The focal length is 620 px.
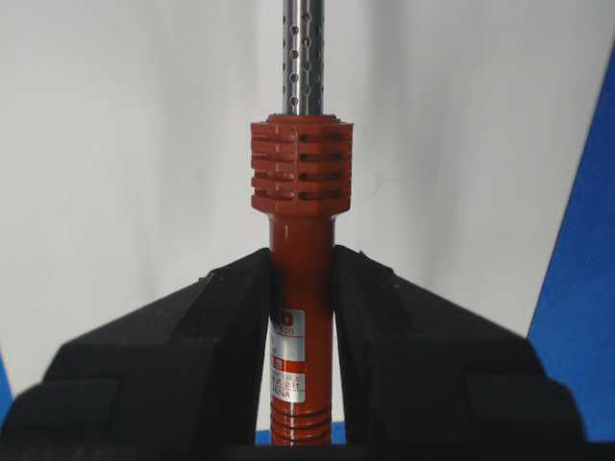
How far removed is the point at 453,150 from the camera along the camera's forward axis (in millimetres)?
237

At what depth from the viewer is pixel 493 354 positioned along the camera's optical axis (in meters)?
0.084

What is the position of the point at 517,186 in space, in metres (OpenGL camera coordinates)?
(0.085, 0.021, -0.248)

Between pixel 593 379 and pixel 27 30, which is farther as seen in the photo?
pixel 593 379

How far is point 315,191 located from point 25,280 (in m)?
0.148

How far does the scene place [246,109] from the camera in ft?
0.720

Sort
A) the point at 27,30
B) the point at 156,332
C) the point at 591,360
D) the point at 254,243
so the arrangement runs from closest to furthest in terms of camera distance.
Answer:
the point at 156,332, the point at 27,30, the point at 254,243, the point at 591,360

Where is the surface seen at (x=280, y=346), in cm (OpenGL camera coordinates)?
(-0.6, -2.7, -15.9)

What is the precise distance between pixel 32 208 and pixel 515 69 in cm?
18.1

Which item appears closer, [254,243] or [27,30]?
[27,30]

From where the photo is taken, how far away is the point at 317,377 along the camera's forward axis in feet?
0.521

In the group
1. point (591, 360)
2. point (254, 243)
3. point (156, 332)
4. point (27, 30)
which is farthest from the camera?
point (591, 360)

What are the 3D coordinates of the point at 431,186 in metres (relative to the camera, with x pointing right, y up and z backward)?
(0.050, 0.021, -0.244)

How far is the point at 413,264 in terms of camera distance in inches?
10.33

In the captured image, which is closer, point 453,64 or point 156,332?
point 156,332

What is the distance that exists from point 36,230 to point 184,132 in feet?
0.221

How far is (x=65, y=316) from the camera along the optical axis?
0.822 feet

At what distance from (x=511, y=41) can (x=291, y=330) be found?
0.438 feet

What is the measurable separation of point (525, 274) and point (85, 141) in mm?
188

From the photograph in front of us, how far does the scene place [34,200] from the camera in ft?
0.735

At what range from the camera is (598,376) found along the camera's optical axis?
0.320 metres

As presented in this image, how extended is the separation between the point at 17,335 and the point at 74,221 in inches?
2.30

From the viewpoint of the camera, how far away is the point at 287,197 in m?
0.147
